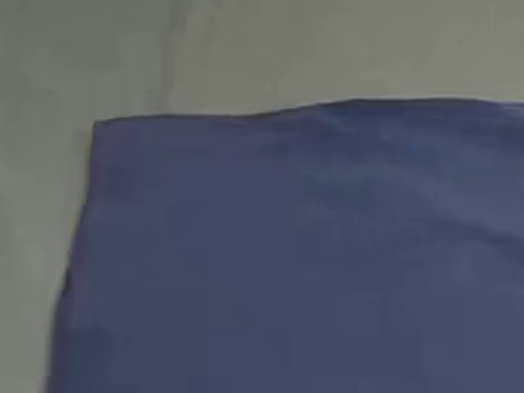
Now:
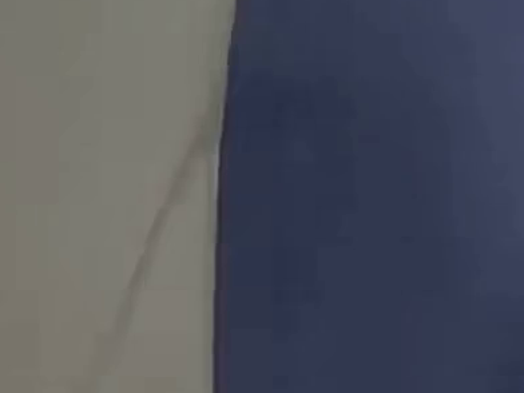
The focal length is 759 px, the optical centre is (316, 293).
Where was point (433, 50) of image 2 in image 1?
out of view
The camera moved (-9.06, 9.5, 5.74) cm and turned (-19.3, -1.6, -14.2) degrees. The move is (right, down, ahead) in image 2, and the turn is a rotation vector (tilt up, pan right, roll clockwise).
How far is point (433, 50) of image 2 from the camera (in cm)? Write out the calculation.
Same point in image 1: out of view, so can't triangulate
Depth by eye ≈ 24.3 cm
